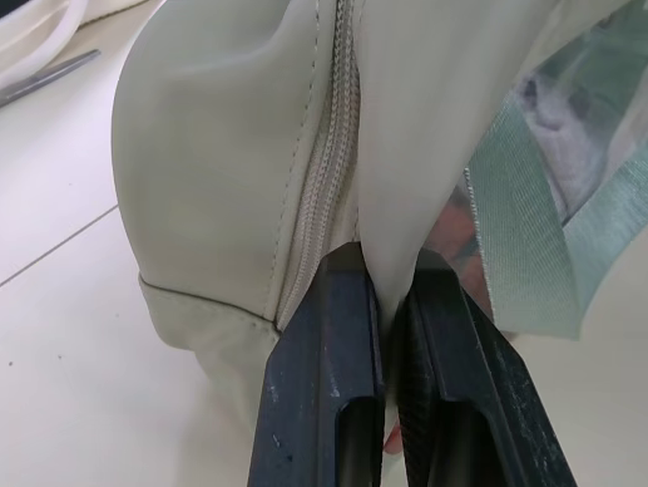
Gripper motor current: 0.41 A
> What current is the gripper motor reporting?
The gripper motor is reporting 0.41 A.
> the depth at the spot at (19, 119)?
33 centimetres.
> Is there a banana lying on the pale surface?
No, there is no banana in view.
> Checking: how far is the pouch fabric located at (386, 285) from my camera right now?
8 centimetres.
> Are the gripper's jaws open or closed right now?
Nearly closed, pinching fabric
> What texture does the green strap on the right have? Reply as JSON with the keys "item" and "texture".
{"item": "green strap", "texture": "woven"}
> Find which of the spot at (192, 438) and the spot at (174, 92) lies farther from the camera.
The spot at (192, 438).
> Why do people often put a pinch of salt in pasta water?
They add salt to give the pasta more flavor as it cooks.
